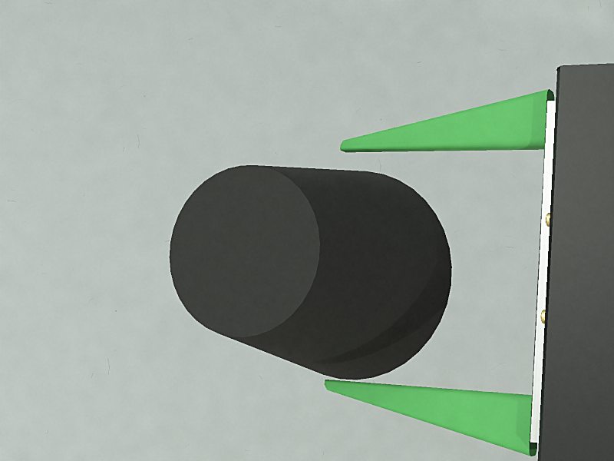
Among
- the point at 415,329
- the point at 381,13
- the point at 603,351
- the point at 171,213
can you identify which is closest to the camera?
the point at 603,351

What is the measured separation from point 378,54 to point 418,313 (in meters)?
1.49

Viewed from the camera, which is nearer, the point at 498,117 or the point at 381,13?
the point at 498,117

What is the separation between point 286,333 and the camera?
0.47 metres

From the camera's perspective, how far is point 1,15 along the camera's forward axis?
6.342 ft

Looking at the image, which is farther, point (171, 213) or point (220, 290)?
point (171, 213)

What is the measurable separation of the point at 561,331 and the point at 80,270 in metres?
1.35

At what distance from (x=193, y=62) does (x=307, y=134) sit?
0.21 meters

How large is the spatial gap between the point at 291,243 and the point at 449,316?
1.33 m

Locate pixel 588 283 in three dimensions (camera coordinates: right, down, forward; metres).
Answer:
(0.096, 0.018, 0.442)

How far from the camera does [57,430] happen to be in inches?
64.09

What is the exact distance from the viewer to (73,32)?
1932 mm

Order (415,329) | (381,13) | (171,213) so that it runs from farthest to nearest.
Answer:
1. (381,13)
2. (171,213)
3. (415,329)

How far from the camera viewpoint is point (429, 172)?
6.154 ft

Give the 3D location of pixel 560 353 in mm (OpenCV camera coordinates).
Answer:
(87, 42, 443)

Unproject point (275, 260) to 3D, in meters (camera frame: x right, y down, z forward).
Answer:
(-0.011, 0.011, 0.461)

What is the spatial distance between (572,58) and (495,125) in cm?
158.6

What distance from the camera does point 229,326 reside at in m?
0.47

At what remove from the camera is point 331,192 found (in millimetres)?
477

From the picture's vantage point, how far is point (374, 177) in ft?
1.75

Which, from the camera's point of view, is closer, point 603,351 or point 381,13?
point 603,351

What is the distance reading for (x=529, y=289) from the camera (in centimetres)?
179.8

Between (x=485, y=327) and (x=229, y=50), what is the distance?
0.57 m
